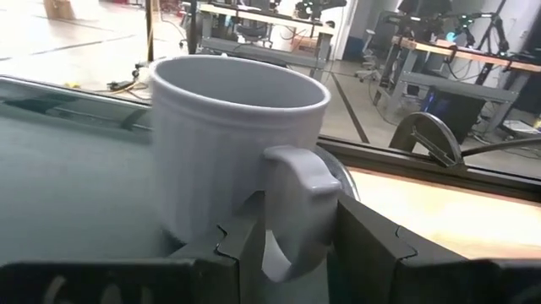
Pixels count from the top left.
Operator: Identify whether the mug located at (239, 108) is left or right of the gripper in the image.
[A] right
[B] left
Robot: B
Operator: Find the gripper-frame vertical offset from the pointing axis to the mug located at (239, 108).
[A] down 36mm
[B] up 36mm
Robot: B
